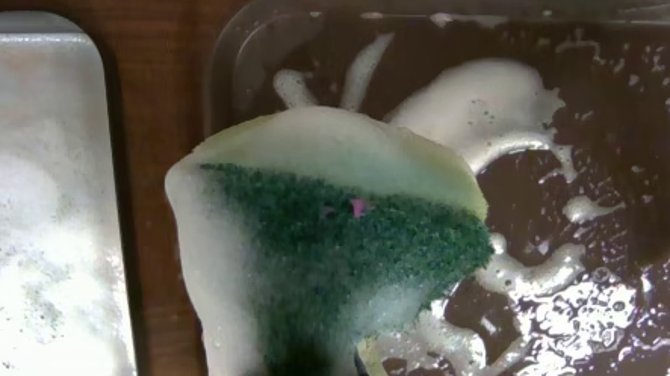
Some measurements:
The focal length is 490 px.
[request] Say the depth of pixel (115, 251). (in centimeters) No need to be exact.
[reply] roughly 26 cm
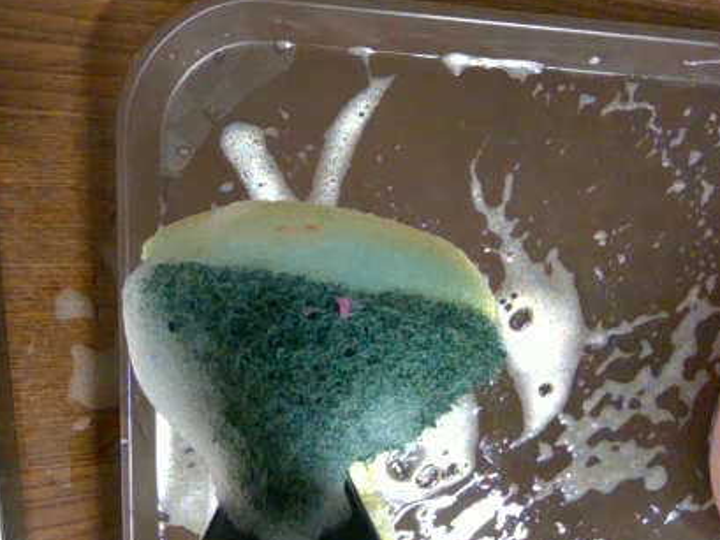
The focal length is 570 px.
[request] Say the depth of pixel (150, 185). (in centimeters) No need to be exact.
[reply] roughly 20 cm
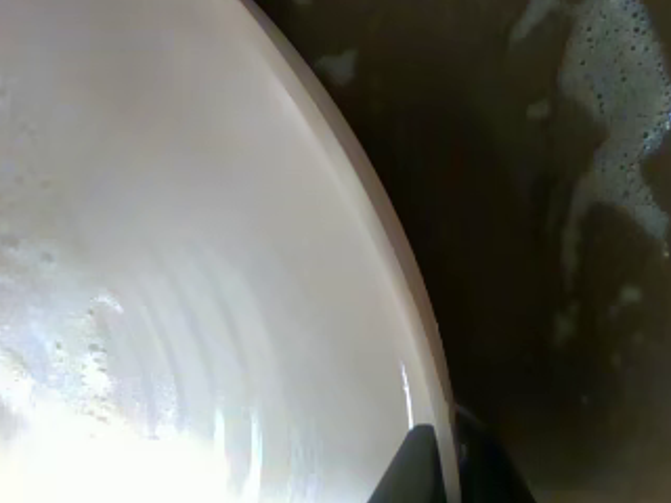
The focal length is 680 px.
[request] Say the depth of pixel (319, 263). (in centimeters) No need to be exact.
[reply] roughly 10 cm
